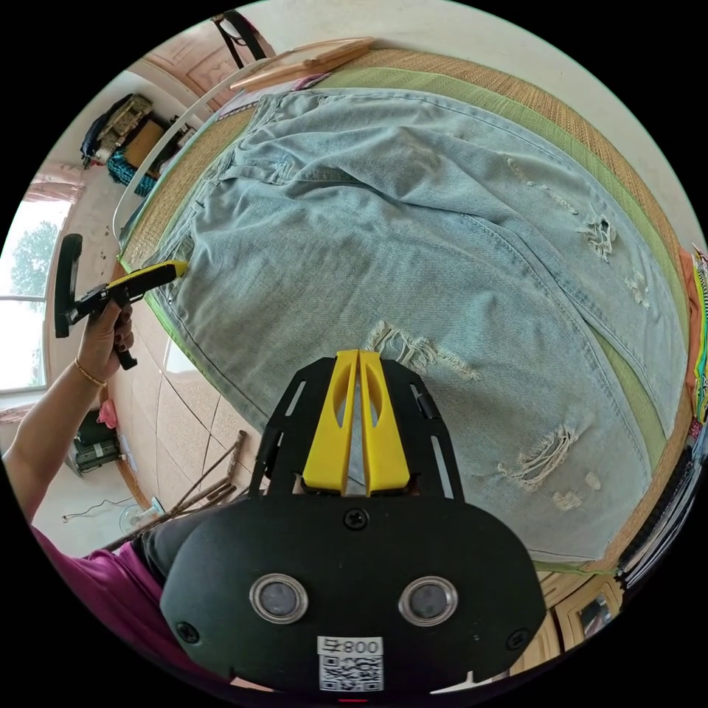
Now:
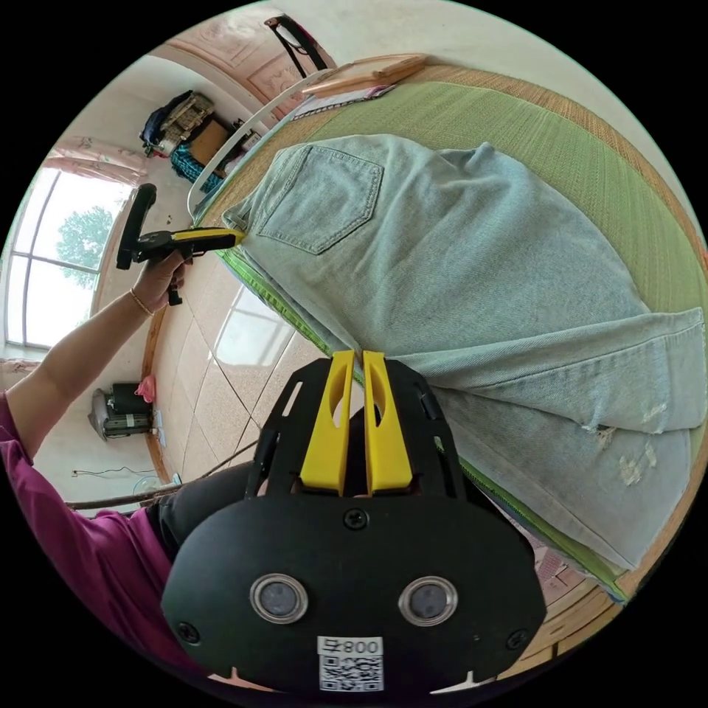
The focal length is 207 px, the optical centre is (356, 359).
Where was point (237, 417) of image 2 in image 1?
[198, 436]
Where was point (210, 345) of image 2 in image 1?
[159, 363]
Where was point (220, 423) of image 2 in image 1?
[183, 443]
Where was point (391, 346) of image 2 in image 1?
hidden
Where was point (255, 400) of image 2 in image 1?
[211, 417]
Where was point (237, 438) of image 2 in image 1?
[202, 457]
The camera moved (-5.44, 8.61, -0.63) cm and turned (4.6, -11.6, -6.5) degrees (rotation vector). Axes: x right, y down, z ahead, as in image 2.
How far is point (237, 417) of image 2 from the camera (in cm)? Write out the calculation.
Same point in image 1: (198, 436)
Lens distortion: too large to triangulate
Depth: about 110.9 cm
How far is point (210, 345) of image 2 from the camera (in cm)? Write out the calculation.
Same point in image 1: (159, 363)
Lens distortion: too large to triangulate
Depth: about 130.8 cm
